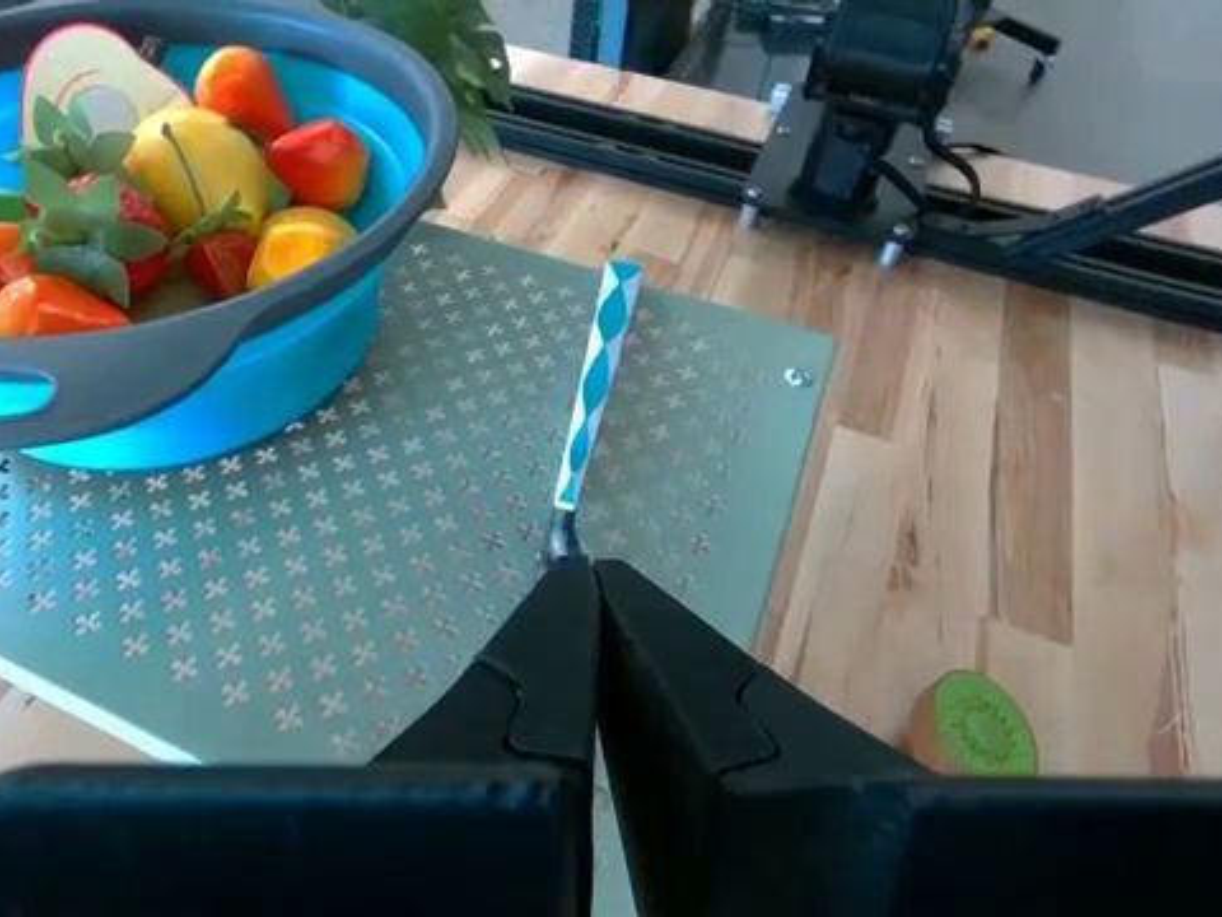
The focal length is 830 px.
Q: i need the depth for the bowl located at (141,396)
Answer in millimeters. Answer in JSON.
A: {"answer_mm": 167}
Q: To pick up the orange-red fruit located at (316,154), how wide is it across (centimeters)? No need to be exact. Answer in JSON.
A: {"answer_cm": 3}
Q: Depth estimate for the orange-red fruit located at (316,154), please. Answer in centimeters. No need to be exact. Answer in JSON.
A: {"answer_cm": 28}
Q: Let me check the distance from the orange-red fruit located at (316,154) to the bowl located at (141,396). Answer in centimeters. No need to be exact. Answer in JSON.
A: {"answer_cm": 14}
